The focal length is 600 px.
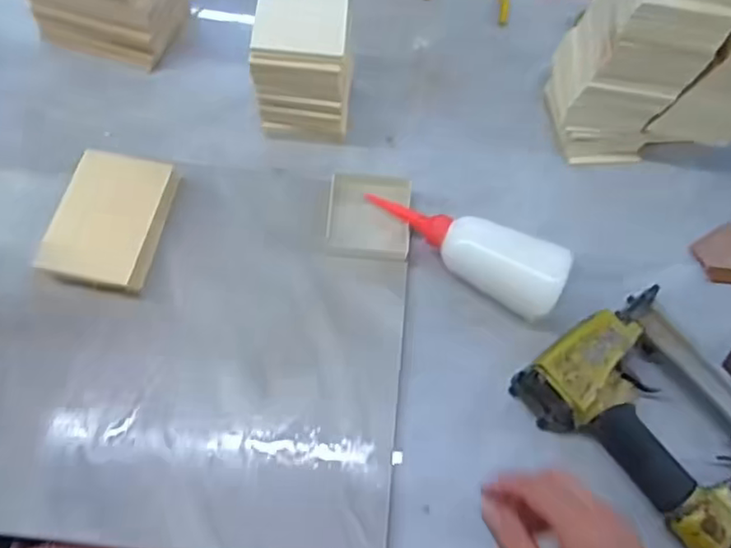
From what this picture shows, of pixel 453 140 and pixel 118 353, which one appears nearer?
pixel 118 353

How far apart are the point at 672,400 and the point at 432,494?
0.678ft

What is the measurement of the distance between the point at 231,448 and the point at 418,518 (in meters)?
0.146

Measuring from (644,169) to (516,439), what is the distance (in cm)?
29.0

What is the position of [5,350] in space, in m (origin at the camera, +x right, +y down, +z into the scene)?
(-0.278, 0.058, 0.479)

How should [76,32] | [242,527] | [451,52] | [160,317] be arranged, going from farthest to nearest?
[451,52]
[76,32]
[160,317]
[242,527]

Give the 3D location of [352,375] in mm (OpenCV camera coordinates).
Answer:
(-10, 78, 487)

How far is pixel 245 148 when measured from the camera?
22.18 inches

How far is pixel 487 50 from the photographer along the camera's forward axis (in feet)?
2.010

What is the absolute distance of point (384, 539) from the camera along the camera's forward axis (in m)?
0.448

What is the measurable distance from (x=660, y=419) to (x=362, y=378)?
24.2 cm

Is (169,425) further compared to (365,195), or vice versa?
(365,195)

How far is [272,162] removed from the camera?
0.556 metres

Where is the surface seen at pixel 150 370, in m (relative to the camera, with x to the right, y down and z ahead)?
(-0.165, 0.072, 0.476)

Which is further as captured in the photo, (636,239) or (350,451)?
(636,239)

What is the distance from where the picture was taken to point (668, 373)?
493mm

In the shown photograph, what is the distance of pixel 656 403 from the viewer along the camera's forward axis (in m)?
0.499

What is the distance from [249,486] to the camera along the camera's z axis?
0.452 meters

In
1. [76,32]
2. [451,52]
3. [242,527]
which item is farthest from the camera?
[451,52]

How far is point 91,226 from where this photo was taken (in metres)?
0.482

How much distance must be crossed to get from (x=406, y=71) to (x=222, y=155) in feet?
0.667

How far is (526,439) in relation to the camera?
0.487 metres

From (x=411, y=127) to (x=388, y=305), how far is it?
0.189 m
